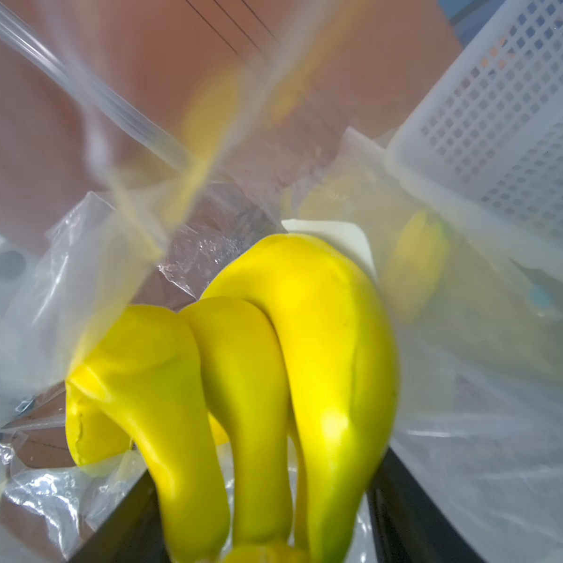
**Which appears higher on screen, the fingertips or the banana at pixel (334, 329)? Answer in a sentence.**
In the image, the banana at pixel (334, 329) appears higher than the fingertips.

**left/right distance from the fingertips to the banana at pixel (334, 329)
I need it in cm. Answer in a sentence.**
Measured left/right from the fingertips, the banana at pixel (334, 329) sits 1.3 cm to the right.

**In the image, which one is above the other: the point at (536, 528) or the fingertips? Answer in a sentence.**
In the image, the fingertips are above the point at (536, 528).

